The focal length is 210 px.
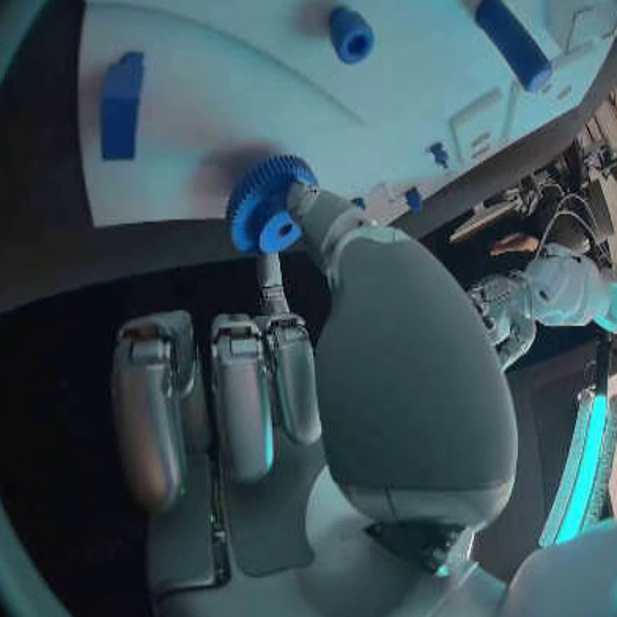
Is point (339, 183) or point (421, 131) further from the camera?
point (339, 183)

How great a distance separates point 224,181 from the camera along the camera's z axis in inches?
4.85

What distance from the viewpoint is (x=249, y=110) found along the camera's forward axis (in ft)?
0.274

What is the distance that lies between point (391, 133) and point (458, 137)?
0.079 m

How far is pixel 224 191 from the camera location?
0.131 metres

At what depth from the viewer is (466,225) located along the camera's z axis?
1303mm

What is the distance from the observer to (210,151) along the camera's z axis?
9.6 cm

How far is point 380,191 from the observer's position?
0.222 meters

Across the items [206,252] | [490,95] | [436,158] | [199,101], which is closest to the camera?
[199,101]

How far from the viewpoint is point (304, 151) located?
125 mm

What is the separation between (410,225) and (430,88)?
1.272ft

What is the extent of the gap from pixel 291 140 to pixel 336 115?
29mm

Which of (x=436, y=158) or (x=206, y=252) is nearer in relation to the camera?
(x=436, y=158)

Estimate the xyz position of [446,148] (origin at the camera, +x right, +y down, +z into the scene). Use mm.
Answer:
(144, -136, 169)

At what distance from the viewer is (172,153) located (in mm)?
85

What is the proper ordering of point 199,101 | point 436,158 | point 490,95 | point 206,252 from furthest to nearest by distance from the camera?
1. point 206,252
2. point 436,158
3. point 490,95
4. point 199,101

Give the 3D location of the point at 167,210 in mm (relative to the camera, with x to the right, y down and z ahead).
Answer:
(-97, -52, 121)

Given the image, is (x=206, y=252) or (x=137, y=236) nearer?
(x=137, y=236)

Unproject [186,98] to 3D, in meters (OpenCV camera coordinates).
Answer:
(-0.053, -0.069, 0.064)

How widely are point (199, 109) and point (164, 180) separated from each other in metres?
0.044

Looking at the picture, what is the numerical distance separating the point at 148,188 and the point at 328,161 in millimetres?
122

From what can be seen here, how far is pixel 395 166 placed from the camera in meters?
0.178

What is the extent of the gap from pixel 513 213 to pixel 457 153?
1609 millimetres
